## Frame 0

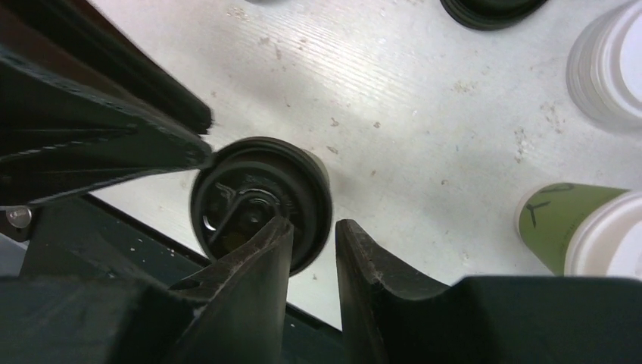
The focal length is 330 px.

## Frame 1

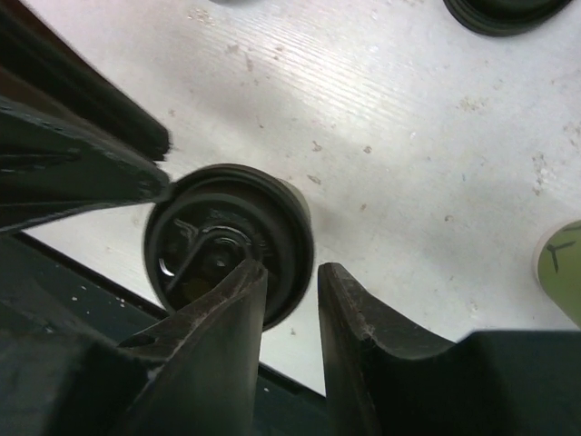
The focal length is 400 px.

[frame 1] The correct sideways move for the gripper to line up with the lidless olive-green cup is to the right.
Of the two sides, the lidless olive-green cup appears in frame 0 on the right.
